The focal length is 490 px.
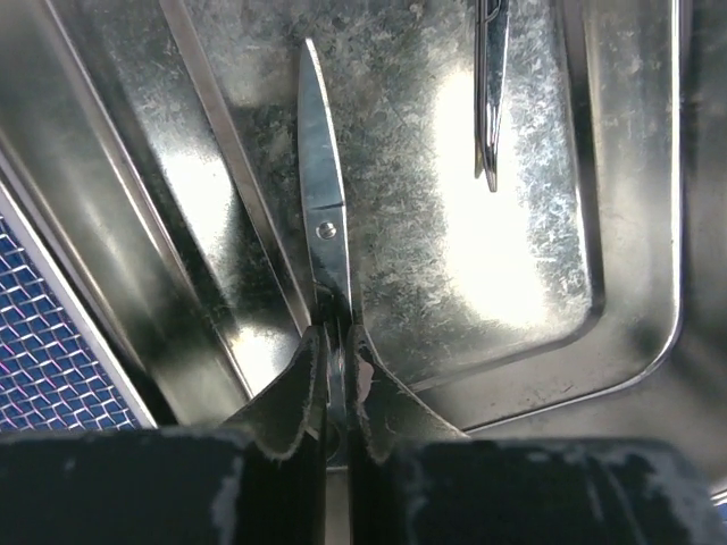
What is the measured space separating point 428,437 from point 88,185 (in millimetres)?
102

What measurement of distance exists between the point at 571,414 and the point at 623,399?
18 mm

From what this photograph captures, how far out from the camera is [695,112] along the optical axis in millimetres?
137

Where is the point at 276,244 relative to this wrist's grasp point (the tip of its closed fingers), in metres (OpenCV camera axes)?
(-0.017, -0.027, -0.011)

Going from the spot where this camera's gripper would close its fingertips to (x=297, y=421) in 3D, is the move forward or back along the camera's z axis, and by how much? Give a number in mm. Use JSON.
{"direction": "back", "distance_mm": 72}

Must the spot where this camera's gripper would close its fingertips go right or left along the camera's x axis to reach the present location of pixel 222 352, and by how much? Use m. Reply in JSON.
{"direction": "left", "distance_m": 0.036}

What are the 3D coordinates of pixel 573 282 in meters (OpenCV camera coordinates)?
(0.065, 0.003, 0.156)

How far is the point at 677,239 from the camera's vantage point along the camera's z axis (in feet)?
0.504

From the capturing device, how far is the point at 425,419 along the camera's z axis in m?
0.080

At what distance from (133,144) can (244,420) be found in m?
0.082

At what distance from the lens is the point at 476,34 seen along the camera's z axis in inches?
4.79

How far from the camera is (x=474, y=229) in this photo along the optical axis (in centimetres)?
14.4

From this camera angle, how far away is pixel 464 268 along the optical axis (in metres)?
0.149

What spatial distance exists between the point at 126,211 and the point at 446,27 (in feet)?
0.309

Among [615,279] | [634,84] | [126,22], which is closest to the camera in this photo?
[126,22]

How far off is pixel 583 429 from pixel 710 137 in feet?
0.317

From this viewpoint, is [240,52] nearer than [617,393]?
Yes

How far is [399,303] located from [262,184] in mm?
54

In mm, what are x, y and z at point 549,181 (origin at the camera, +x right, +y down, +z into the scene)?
(52, -26, 140)

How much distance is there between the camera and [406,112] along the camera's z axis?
127 mm

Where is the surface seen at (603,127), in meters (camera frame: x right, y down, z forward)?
(0.065, -0.039, 0.136)

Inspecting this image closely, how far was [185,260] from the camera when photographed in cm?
13.7

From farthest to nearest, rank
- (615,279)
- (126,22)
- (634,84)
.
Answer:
(615,279) → (634,84) → (126,22)

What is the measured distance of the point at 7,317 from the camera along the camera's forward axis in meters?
0.140

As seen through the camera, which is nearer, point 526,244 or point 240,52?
point 240,52

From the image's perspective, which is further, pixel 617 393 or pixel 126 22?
pixel 617 393

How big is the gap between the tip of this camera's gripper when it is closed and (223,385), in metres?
0.040
